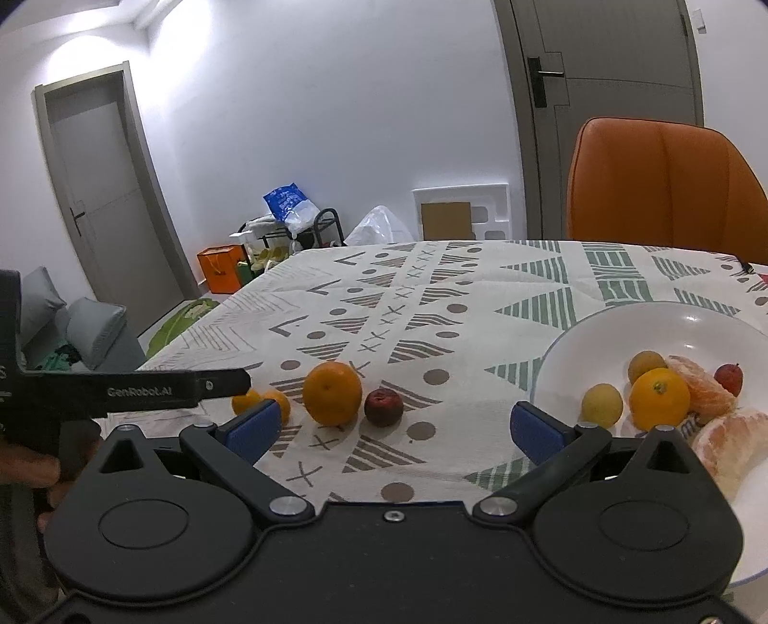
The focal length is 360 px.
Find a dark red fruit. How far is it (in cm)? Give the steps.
Position in the image: (383, 407)
Edge pixels: (364, 407), (403, 407)
Size in pixels = 403 - 364 = 39 px
Actual size ≈ 2.6 cm
Distance = focal length * actual size / size in pixels = 360 * 2.6 / 39 = 24.0 cm
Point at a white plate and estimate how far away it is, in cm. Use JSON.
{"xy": [624, 331], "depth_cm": 21.1}
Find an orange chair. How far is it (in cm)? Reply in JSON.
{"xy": [667, 187], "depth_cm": 50.7}
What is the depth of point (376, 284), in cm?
41.0
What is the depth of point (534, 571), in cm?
4.0
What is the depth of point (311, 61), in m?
1.464
